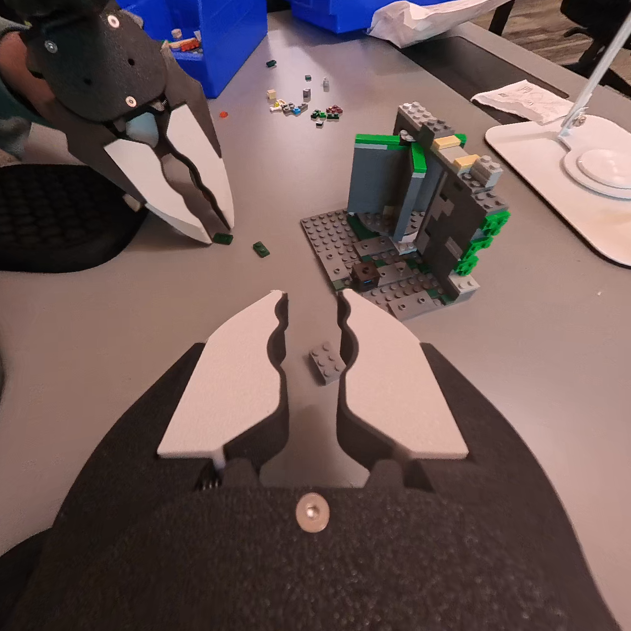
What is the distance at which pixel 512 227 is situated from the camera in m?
0.26

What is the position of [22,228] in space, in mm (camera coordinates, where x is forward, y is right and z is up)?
(238, -248, 74)

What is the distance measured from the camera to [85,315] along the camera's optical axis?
0.714 feet

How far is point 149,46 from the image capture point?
0.18 metres

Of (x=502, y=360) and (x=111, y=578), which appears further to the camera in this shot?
(x=502, y=360)

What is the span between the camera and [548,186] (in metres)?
0.29

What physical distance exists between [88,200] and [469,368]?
34.6cm

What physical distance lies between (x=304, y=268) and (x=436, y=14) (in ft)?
1.38

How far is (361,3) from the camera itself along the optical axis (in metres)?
0.46

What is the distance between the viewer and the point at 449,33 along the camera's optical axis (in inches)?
20.39

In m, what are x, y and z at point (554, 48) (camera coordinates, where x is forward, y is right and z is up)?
(2.296, 1.930, 2.163)

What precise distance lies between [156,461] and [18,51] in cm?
30.2

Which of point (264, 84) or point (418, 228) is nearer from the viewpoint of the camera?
point (418, 228)

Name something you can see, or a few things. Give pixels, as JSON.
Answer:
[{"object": "lego build", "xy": [410, 215]}]

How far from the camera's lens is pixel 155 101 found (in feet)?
0.65

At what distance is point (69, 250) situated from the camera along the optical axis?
0.753 ft

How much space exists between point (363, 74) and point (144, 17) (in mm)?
383

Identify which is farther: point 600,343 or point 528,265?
point 528,265
